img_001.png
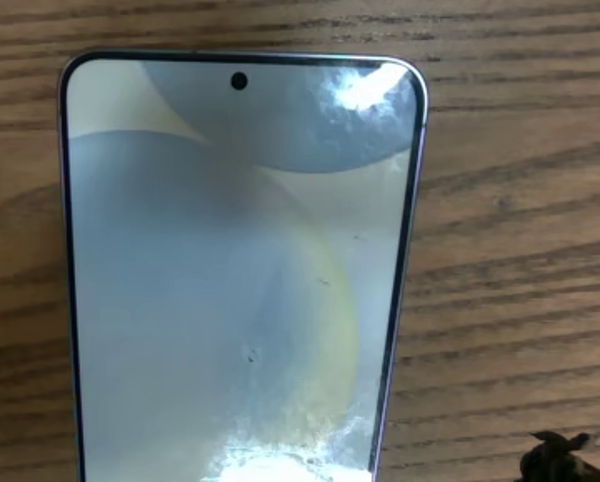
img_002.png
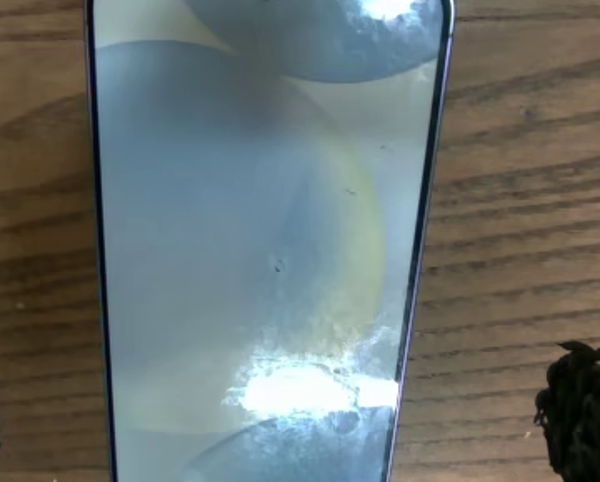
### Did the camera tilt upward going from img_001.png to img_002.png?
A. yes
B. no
B

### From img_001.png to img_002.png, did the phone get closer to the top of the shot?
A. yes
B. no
A

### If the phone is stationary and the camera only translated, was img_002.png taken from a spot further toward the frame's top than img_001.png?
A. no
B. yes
A

